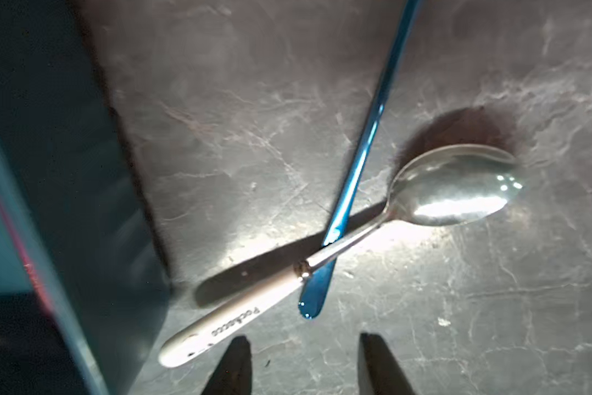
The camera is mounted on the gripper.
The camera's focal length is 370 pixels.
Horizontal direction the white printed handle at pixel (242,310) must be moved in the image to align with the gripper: right.
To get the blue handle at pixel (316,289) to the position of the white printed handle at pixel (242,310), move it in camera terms 0.036 meters to the left, 0.011 meters down and 0.003 meters forward.
